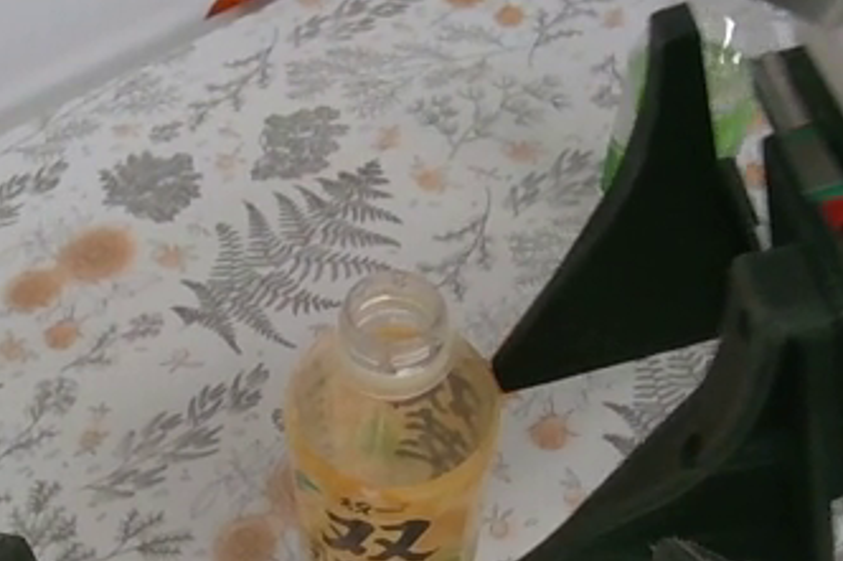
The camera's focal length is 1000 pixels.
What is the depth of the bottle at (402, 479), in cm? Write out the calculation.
Actual size ≈ 5.6 cm
Endpoints: (290, 458), (482, 495)
Size in the image = √((482 - 290)² + (495 - 458)²) = 196 px
Distance = focal length × actual size / size in the image = 1000 × 5.6 / 196 = 28.6 cm
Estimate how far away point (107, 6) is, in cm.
65.4
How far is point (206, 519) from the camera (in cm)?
45.9
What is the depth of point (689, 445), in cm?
21.0
